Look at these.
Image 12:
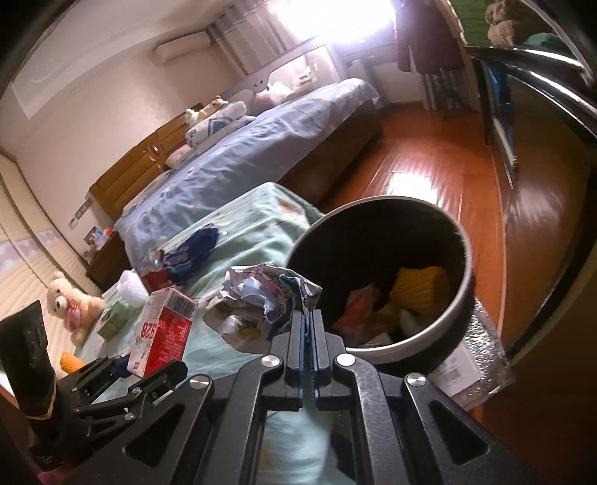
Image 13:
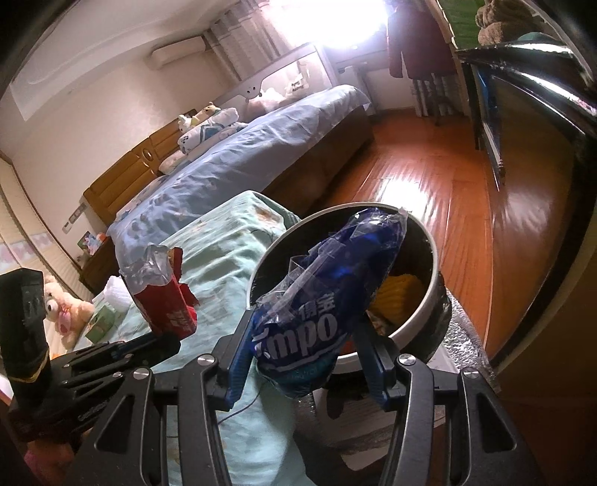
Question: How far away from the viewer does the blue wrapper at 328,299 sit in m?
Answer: around 0.097 m

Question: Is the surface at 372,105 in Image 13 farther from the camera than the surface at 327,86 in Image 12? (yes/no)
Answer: yes

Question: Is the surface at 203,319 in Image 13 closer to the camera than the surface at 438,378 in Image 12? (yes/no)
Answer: yes

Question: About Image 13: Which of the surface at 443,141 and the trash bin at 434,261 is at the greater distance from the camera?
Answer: the surface at 443,141

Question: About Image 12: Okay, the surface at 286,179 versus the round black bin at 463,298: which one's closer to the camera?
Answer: the round black bin at 463,298

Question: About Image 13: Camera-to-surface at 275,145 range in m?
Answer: around 0.876 m

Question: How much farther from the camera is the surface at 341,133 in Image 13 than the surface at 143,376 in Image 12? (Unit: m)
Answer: 1.132 m

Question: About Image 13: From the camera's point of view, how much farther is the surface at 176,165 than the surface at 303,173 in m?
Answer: around 1.086 m

